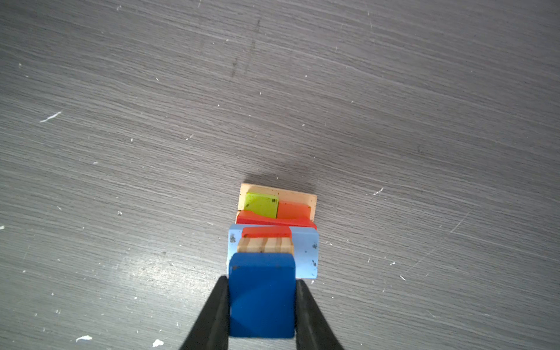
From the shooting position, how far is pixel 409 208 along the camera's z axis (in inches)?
7.97

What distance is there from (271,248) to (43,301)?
0.274 m

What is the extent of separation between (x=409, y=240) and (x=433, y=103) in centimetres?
13.3

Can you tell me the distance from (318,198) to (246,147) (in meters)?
0.089

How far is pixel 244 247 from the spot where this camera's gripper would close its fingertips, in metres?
0.021

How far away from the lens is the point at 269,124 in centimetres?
20.0

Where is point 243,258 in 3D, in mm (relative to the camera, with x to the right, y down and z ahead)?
(-12, 34, 85)

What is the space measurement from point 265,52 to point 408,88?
0.490ft

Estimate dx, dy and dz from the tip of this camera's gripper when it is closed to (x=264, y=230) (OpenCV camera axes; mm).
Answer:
(-3, -19, 27)

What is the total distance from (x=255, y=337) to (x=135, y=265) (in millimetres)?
182

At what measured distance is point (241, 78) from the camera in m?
0.198

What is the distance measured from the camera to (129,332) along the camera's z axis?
0.204 metres

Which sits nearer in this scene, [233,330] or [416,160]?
[233,330]

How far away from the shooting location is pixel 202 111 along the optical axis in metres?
0.199

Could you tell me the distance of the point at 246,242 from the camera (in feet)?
0.345

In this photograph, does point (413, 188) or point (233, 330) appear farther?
point (413, 188)

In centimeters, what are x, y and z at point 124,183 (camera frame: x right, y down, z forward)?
(-14.8, 0.7, 20.0)

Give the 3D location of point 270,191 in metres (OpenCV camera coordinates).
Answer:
(0.000, 0.014, 0.186)

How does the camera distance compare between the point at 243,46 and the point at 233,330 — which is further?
the point at 243,46

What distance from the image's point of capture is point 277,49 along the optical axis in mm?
198

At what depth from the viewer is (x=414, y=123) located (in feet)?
0.658

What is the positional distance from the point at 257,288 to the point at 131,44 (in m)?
0.244

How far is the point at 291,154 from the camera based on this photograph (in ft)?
0.658

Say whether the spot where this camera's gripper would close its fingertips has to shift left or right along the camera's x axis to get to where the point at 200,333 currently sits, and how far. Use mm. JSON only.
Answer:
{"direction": "left", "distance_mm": 20}

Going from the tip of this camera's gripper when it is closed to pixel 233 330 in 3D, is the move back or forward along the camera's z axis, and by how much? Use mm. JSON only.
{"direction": "back", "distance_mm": 32}
